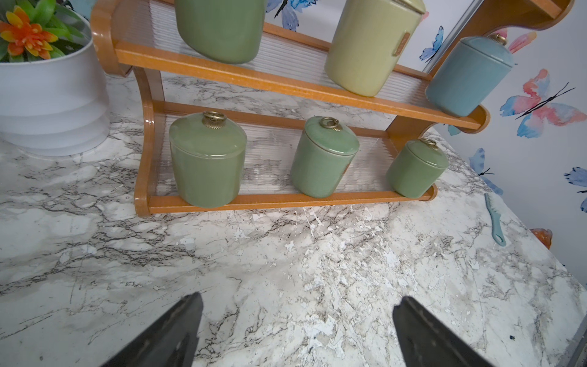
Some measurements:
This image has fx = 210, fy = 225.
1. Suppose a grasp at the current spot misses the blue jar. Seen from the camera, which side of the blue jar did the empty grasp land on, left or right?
left
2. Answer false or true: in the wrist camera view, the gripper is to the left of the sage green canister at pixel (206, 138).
false
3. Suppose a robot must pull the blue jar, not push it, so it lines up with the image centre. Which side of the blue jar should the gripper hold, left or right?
left
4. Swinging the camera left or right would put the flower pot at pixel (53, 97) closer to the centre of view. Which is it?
left
